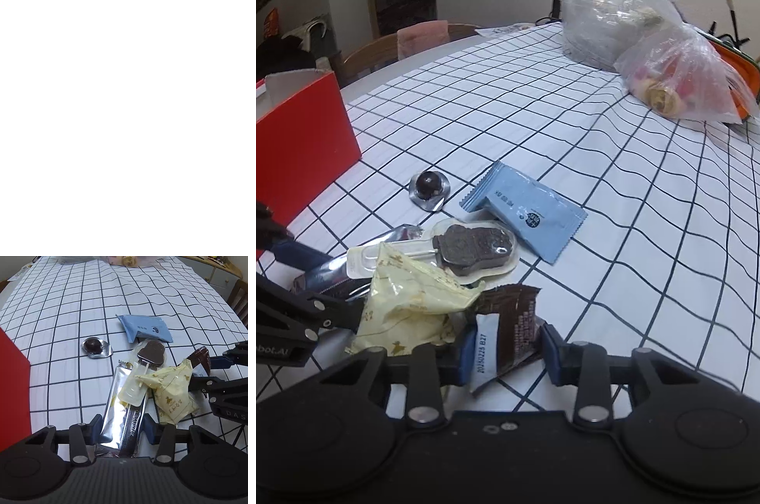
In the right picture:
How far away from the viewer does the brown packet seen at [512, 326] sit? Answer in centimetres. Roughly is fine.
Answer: Around 12 centimetres.
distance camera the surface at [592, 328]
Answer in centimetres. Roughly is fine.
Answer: Approximately 17 centimetres.
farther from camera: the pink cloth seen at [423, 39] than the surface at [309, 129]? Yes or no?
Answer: Yes
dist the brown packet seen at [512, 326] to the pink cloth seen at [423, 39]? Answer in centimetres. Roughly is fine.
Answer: Looks like 87 centimetres.
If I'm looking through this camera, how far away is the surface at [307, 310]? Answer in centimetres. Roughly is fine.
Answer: I'd estimate 11 centimetres.
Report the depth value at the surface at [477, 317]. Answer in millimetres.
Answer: Approximately 122 millimetres.
